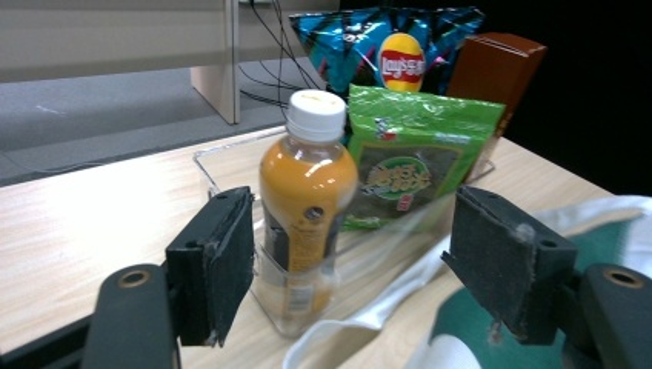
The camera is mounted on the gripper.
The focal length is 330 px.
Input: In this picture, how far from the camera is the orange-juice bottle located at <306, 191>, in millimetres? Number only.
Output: 181
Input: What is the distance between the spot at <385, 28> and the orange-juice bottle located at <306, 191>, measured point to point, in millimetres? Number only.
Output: 175
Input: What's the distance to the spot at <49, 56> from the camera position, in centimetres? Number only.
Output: 115.7
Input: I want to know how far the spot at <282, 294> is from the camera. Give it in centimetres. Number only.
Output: 21.6
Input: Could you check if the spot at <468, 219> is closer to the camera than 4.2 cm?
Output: Nope.
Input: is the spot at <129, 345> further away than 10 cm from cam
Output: Nope.
